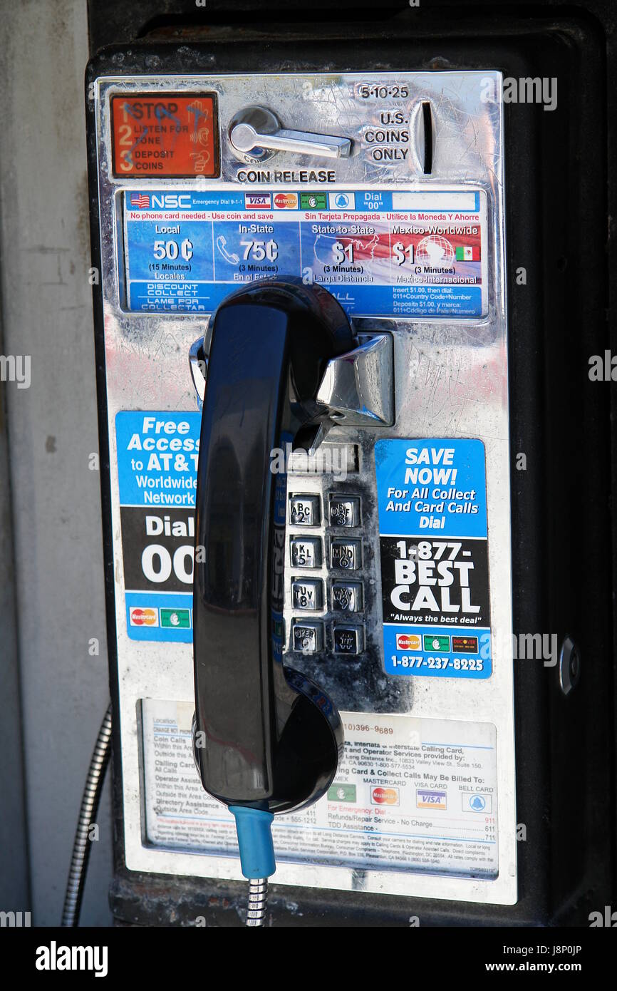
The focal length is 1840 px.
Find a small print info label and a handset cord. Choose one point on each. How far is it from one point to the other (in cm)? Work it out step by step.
Small print info label: at (365, 800), depth ≈ 77.7 cm
Handset cord: at (86, 823), depth ≈ 90.3 cm
Difference in the image plane ≈ 13.6 cm
Depth difference = 90.3 − 77.7 = 12.6 cm
Distance = √(difference in the image plane² + depth difference²) = √(13.6² + 12.6²) = 18.5 cm
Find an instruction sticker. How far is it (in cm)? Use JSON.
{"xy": [310, 249], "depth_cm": 73.8}
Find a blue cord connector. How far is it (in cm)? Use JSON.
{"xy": [254, 841], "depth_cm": 74.4}
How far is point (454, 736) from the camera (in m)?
0.758
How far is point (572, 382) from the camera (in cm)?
76.4
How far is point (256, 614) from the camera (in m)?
0.732
